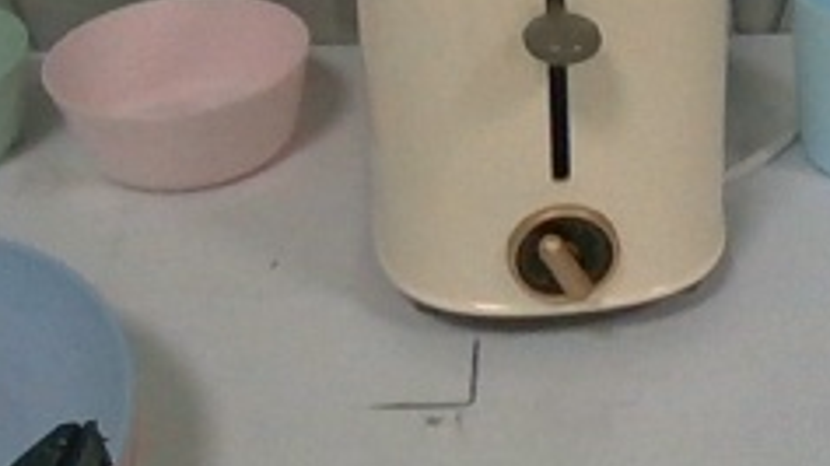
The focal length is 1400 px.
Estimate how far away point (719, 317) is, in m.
0.53
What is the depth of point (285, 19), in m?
0.68
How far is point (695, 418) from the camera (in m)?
0.48
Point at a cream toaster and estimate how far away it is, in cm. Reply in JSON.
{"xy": [541, 12], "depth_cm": 45.5}
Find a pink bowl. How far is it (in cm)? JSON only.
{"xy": [169, 64], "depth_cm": 68.8}
